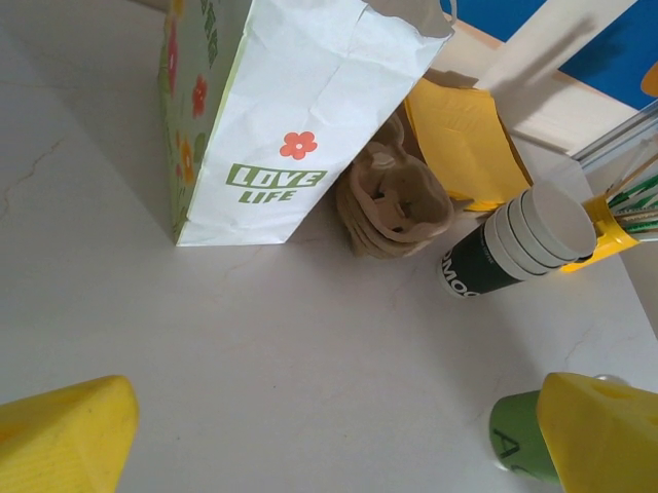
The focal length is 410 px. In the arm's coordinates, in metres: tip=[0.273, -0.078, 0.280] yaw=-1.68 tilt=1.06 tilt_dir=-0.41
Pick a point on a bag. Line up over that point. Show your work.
Bag: at (278, 87)
Going straight down, the gripper lands at: (167, 457)
Gap right in the image ≈ -0.004 m
Gap up in the image ≈ 0.174 m
Image right, in the arm's axes = (cos(yaw), sin(yaw)) = (cos(-1.68), sin(-1.68)) = (-0.109, -0.994)
Image up, in the arm's axes = (-sin(yaw), cos(yaw)) = (0.994, -0.109)
Move = gap right · image right + gap up · image up = -0.004 · (-0.109, -0.994) + 0.174 · (0.994, -0.109) = (0.173, -0.015) m
Target = tip + move = (0.273, -0.078) + (0.173, -0.015) = (0.446, -0.093) m
Distance to move = √(0.173² + (-0.015)²) = 0.174 m
Lined up before the move (within 0.02 m)? 0.174 ≥ 0.02, so no
